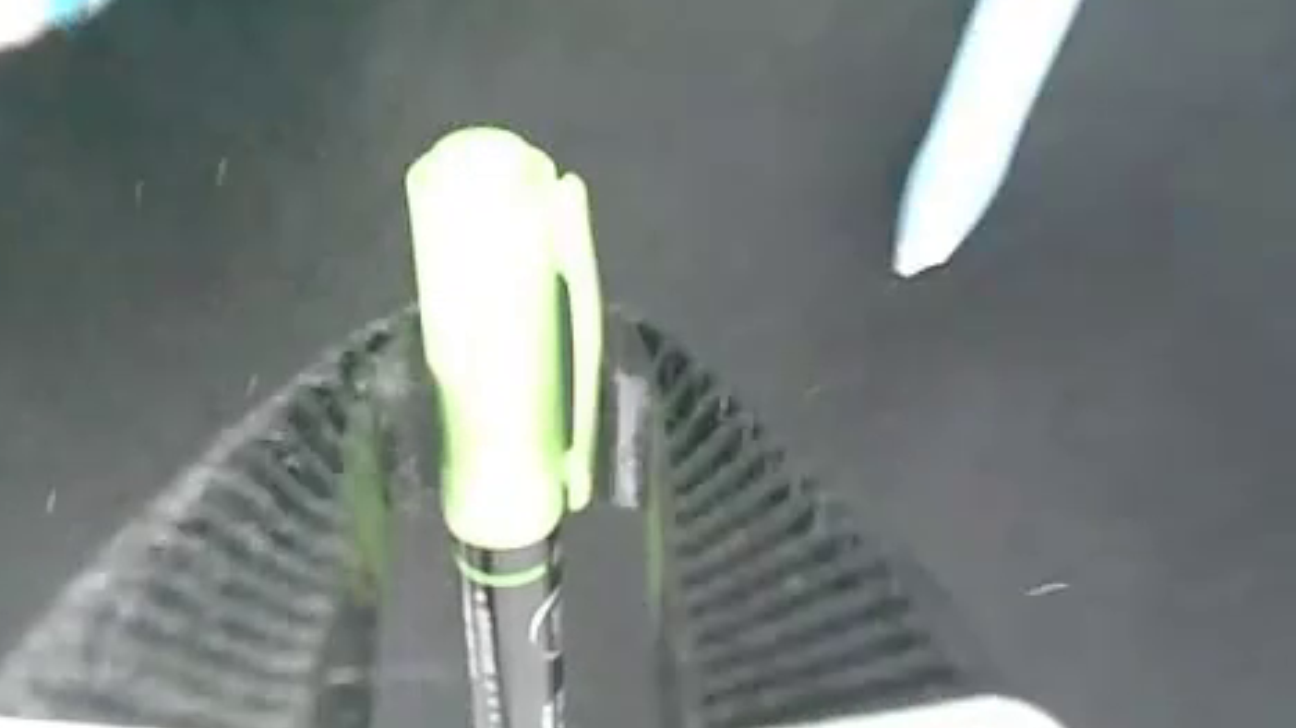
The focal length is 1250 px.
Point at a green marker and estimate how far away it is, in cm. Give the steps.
Pixel: (502, 222)
Endpoints: (443, 507), (592, 489)
Span in the image = sqrt((592 - 443)^2 + (507 - 489)^2) = 150 px
Real span: about 1.5 cm
Distance from the camera = focal length * real span / span in the image = 1250 * 1.5 / 150 = 12.5 cm
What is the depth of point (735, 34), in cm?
21.7
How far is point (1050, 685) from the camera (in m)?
0.248
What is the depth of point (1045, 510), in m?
0.240
